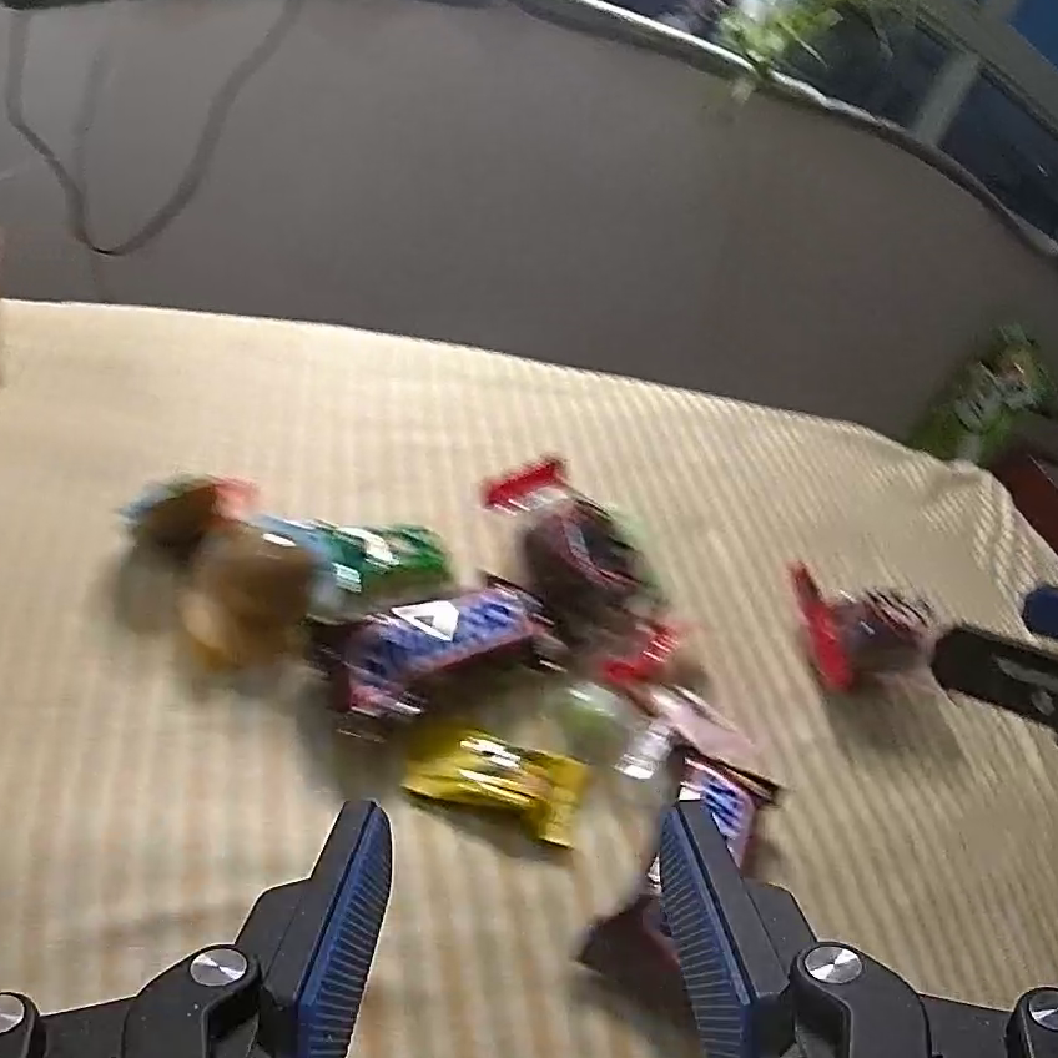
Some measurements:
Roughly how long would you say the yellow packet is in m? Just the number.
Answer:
0.048
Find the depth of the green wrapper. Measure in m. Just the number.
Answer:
0.238
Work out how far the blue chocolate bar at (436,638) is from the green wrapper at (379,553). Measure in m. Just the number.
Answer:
0.044
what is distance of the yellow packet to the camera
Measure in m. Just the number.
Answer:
0.198
